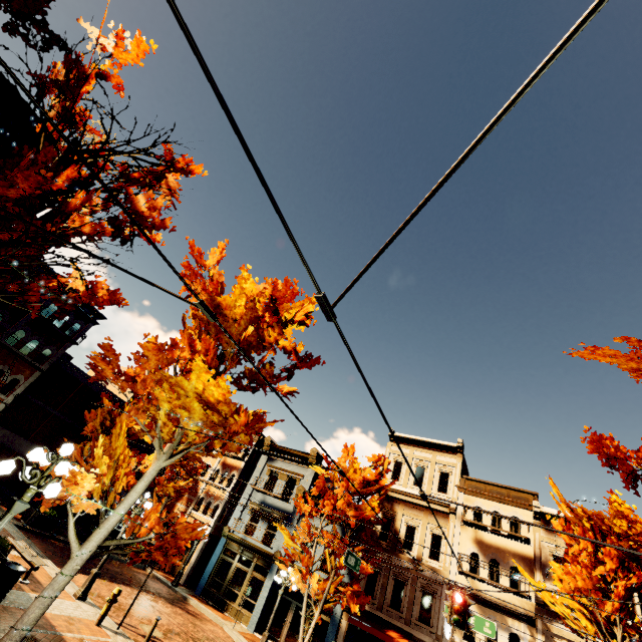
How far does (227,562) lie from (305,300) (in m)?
23.2

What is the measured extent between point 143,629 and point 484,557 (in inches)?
674

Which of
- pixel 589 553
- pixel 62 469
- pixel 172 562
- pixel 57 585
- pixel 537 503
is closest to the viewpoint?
pixel 62 469

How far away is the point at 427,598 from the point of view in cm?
1783

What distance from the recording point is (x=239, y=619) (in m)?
20.4

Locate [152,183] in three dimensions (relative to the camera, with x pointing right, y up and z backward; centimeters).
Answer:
(-403, 331, -771)

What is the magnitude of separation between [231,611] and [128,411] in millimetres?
21446

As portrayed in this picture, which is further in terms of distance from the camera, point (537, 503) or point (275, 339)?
point (537, 503)

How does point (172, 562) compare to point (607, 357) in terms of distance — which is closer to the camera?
point (607, 357)

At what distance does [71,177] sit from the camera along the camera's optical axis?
19.3ft

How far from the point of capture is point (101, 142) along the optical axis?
20.0 ft

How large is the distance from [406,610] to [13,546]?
1872 centimetres

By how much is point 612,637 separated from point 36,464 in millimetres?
23156

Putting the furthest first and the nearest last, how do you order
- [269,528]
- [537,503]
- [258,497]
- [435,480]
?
[258,497], [269,528], [435,480], [537,503]

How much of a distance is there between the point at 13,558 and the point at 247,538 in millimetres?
14946

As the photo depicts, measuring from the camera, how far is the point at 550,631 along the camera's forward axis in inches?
595

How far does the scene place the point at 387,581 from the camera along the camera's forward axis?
18906mm

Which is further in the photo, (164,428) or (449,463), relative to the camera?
(449,463)

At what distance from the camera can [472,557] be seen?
1731cm

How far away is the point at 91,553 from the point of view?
6.82 m

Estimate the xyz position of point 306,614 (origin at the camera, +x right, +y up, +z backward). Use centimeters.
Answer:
(-75, -1522, -1666)

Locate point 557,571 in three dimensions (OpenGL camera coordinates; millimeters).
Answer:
(10861, -11506, -14758)

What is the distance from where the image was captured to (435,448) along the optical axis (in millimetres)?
23297
